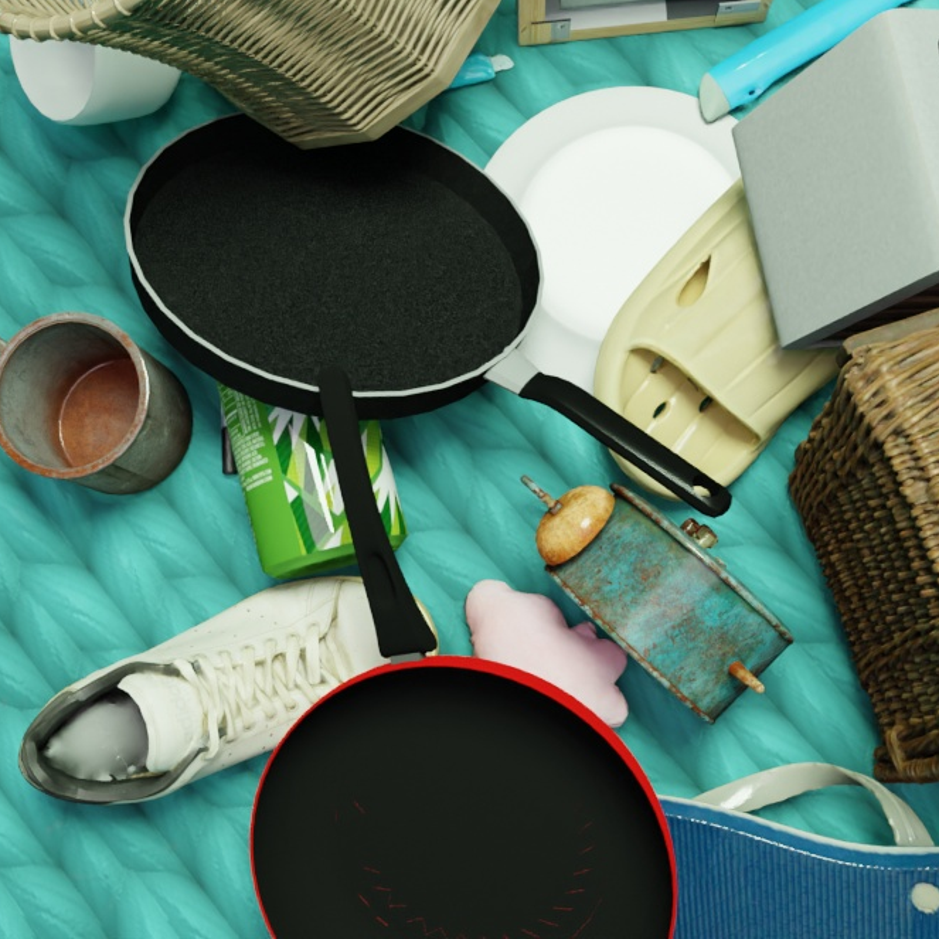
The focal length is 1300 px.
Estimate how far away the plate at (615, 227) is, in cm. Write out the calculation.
Opposite edges: (694, 97), (522, 347)
Actual size parallel to the image plane ~ 17.4 cm
Size in the image = sqrt((694 - 522)**2 + (347 - 97)**2) = 303 px
Depth = focal length * actual size / size in the image = 1300 * 17.4 / 303 = 74.7 cm
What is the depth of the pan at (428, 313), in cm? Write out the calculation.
Opposite edges: (175, 347), (723, 485)
Actual size parallel to the image plane ~ 29.6 cm
Size in the image = sqrt((723 - 175)**2 + (485 - 347)**2) = 565 px
Depth = focal length * actual size / size in the image = 1300 * 29.6 / 565 = 68.1 cm
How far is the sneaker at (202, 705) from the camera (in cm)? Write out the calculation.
Opposite edges: (29, 784), (372, 614)
Actual size parallel to the image plane ~ 20.6 cm
Size in the image = sqrt((372 - 29)**2 + (784 - 614)**2) = 383 px
Depth = focal length * actual size / size in the image = 1300 * 20.6 / 383 = 69.9 cm
